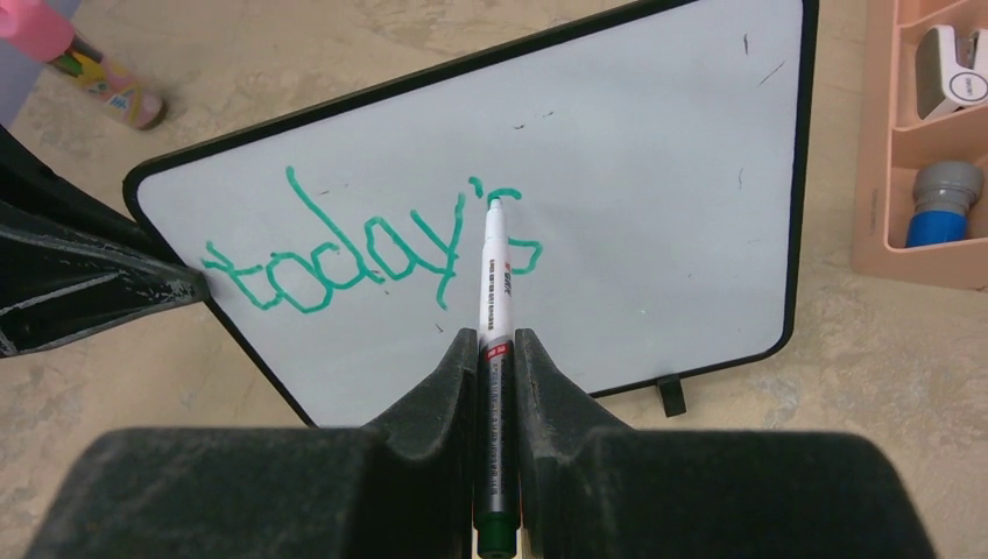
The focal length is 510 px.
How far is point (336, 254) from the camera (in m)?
0.248
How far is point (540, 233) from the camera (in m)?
0.244
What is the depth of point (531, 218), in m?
0.239
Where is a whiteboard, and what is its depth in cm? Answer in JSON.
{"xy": [622, 117], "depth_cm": 21.2}
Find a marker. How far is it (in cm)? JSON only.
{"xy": [495, 482], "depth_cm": 10.0}
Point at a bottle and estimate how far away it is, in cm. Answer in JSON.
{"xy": [35, 29], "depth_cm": 37.5}
